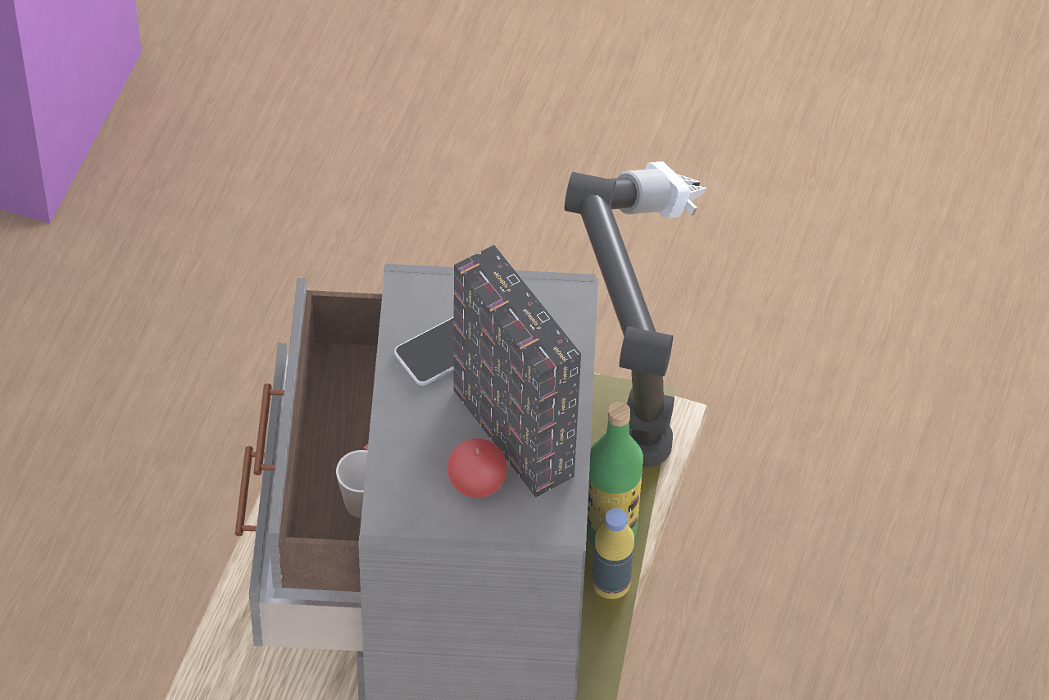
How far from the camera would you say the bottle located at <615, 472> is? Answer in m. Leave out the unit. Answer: 4.52
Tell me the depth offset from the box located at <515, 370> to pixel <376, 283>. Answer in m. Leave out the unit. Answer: 1.98
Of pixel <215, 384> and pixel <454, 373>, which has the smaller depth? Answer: pixel <454, 373>
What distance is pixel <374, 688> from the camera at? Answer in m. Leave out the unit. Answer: 4.43
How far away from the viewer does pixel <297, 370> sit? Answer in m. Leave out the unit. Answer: 4.33
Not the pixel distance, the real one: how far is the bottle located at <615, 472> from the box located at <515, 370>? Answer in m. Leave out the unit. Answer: 0.54
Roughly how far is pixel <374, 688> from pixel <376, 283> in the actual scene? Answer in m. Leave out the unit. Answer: 1.68
